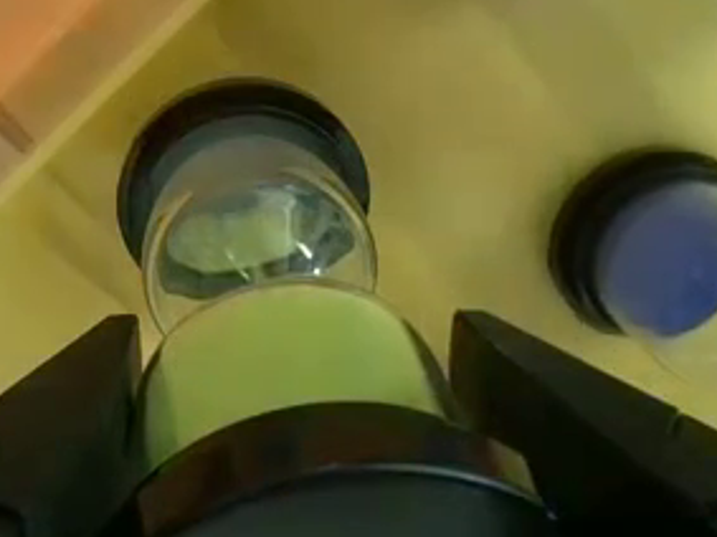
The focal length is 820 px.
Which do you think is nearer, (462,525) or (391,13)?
(462,525)

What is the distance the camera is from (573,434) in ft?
0.262

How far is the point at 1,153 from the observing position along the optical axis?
0.161 meters

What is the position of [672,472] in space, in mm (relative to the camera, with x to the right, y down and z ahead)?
(24, 16, 70)

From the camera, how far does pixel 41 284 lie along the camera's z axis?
0.175 m

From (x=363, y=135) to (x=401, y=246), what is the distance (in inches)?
1.13

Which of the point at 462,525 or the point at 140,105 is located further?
the point at 140,105

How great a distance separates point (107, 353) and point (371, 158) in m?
0.102

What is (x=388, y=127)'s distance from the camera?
179 mm

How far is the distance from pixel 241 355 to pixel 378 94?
0.104 m

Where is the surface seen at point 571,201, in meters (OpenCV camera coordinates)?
(0.047, -0.016, 0.194)

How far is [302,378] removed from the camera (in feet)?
0.258

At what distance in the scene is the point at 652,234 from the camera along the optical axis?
179mm

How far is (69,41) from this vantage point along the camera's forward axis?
15.4 centimetres

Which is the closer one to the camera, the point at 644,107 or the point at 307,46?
the point at 307,46

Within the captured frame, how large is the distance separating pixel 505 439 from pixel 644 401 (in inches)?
0.59

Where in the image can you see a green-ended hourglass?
(267, 264)

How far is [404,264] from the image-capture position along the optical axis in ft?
0.638

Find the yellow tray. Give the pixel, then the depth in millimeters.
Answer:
[472, 105], 181 millimeters
